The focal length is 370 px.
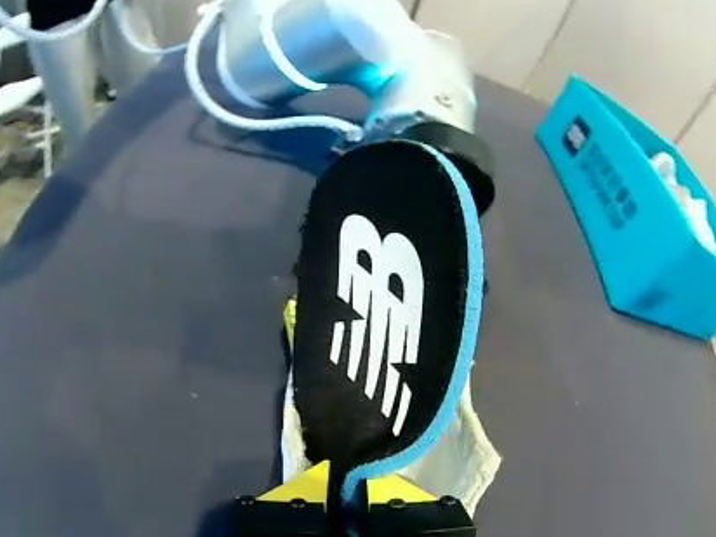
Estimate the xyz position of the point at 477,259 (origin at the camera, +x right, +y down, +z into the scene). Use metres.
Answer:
(0.031, -0.003, 0.093)

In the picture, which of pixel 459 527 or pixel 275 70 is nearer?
pixel 459 527

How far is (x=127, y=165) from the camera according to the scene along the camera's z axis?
1.028ft

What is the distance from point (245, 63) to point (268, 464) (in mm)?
332

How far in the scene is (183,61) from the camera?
479 mm

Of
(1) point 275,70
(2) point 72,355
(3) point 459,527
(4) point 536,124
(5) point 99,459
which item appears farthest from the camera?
(4) point 536,124

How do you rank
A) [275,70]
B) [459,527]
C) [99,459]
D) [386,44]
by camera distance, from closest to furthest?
[459,527] → [99,459] → [386,44] → [275,70]

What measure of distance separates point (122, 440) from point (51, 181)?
295mm

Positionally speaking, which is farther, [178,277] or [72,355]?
[178,277]

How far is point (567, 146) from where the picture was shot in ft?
1.560

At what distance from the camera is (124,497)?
15.4 cm

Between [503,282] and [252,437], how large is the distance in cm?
25.4

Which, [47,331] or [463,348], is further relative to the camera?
[47,331]

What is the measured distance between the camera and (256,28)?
0.274 metres

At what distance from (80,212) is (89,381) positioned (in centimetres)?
17.0

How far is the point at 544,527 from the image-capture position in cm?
19.5

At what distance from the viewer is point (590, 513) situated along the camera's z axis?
0.206 meters

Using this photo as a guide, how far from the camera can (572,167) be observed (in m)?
0.460

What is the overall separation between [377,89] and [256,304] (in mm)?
227

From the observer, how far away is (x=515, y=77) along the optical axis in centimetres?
147.2

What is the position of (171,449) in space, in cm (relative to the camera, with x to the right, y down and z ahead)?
(-11.5, 10.6, 18.1)

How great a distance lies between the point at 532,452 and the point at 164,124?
495mm

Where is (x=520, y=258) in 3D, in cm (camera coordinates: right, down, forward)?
(16.7, -1.5, 35.3)
